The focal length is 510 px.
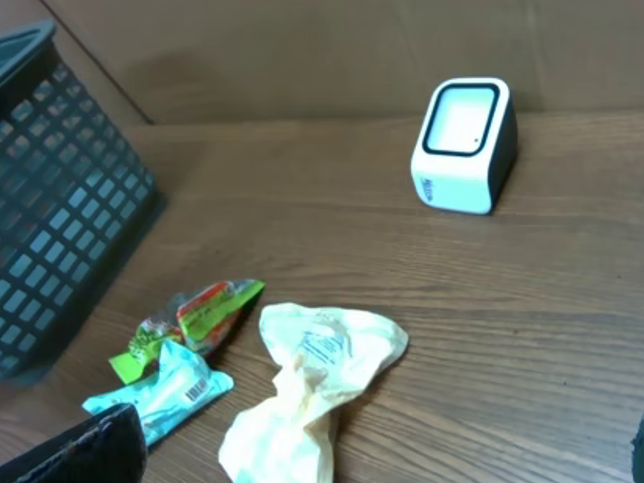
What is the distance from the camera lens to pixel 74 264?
71.4 cm

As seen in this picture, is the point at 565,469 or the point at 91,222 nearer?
the point at 565,469

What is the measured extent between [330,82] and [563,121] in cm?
33.3

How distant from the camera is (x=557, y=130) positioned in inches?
21.36

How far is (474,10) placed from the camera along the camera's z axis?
527 mm

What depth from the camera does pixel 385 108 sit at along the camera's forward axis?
2.350ft

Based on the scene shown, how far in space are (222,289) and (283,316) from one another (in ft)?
0.330

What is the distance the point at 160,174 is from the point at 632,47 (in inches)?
29.17

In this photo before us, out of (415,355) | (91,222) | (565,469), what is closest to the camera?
(565,469)

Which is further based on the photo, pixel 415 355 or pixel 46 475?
pixel 415 355

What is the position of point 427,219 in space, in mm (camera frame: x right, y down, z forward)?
(118, -24, 554)

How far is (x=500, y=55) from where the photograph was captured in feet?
1.804

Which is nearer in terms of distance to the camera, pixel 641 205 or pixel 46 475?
pixel 46 475

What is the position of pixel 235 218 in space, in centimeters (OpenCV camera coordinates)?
(-11.8, -3.3, 73.0)

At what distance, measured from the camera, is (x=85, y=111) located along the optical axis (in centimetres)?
70.6

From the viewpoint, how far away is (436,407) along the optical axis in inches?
16.43

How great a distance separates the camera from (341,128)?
0.746 metres

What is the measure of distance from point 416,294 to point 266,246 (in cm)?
23.1

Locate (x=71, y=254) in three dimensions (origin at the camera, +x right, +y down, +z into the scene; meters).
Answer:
(-0.326, 0.017, 0.710)

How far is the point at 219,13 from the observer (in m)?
0.746

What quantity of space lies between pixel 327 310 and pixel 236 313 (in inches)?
5.07

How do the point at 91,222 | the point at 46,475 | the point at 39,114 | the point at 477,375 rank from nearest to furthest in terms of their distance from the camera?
the point at 46,475 < the point at 477,375 < the point at 39,114 < the point at 91,222

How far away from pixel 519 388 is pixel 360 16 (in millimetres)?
465
